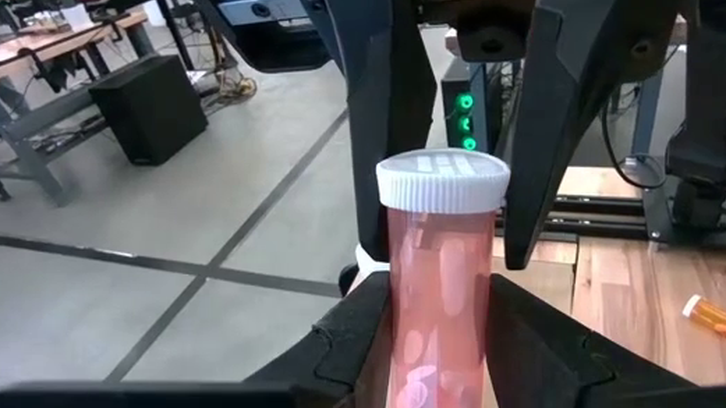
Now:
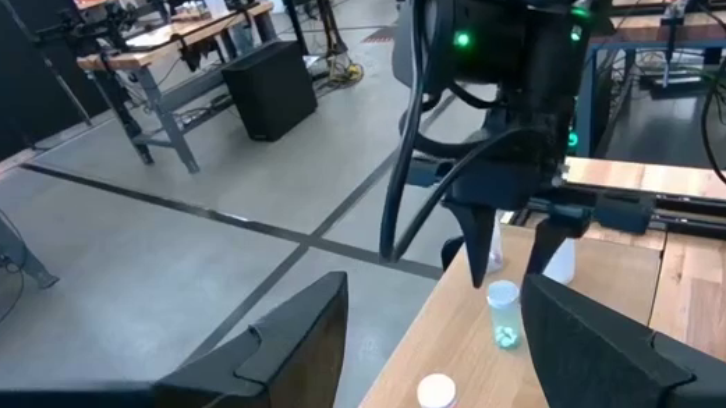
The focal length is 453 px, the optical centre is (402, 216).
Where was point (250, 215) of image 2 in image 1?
[135, 249]
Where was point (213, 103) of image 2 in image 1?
[83, 127]
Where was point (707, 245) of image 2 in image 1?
[611, 246]
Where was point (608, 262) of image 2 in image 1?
[520, 277]
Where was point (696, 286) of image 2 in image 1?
[606, 291]
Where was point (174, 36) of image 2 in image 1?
[23, 51]
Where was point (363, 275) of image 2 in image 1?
[268, 302]
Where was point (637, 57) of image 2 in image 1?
[522, 62]
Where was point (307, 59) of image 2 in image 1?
[192, 74]
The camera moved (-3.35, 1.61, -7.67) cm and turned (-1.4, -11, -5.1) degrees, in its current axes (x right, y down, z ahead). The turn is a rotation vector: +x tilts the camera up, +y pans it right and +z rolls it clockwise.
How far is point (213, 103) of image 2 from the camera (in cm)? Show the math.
Same point in image 1: (83, 127)
Lens distortion: small
Corrected for the turn = (83, 127) rotated by (1.4, 11, 5.1) degrees = (206, 104)
Shift in x = 206 - 213 = -7 px, too small to triangulate
Estimated depth ≈ 335.2 cm
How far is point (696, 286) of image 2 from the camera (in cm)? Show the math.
Same point in image 1: (606, 291)
Lens distortion: small
Corrected for the turn = (606, 291) rotated by (1.4, 11, 5.1) degrees = (712, 311)
Shift in y = 311 - 286 = 25 px
Pixels from centre = 311 - 216 = 95 px
Depth = (focal length * move down - pixels from centre * move ahead) / shift = (453 * 1.61 - 95 * (-7.67)) / 25 = (729.33 - (-728.65)) / 25 = 1457.98 / 25 = 58.3 cm
